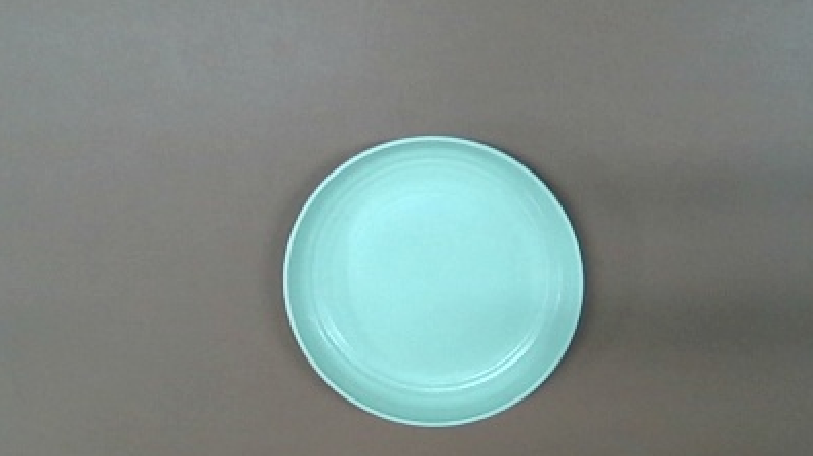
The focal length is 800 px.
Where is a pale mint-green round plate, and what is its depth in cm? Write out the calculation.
Pixel: (434, 257)
Opposite edges: (284, 281), (582, 281)
Apparent size = 582 − 284 = 298 px
Physical size ≈ 20.0 cm
Depth = focal length × physical size ÷ apparent size = 800 × 20.0 ÷ 298 = 53.7 cm
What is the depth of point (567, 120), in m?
0.53
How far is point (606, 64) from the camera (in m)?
0.52
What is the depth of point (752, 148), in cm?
52.4
